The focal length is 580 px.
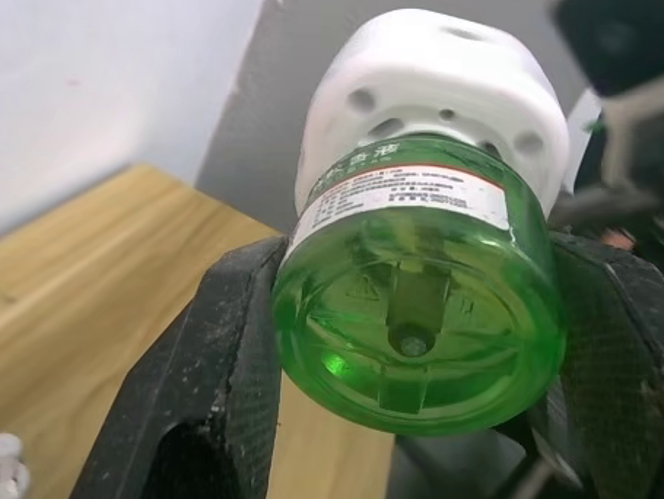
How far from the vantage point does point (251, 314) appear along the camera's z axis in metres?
0.076

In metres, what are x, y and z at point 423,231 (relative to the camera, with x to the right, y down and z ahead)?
(0.012, -0.003, 0.078)

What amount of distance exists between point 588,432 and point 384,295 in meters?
0.034

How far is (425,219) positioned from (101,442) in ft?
0.151

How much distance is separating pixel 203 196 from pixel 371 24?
17.36 inches

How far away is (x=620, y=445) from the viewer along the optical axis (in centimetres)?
6.9

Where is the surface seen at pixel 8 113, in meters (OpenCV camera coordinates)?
(-0.190, -0.080, 0.340)

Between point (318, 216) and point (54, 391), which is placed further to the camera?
point (54, 391)

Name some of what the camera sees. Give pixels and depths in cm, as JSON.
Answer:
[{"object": "green liquid bottle", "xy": [416, 301], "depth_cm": 8.6}]

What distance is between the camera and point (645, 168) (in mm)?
132

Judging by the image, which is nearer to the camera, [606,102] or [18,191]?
[606,102]

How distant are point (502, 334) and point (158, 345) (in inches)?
1.91

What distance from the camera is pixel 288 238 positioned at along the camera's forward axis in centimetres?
9.8

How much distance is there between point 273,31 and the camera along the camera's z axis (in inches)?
26.03

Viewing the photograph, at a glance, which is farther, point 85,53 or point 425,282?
point 85,53

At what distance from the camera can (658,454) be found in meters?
0.062

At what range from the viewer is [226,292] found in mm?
79

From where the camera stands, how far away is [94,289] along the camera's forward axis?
0.386 m
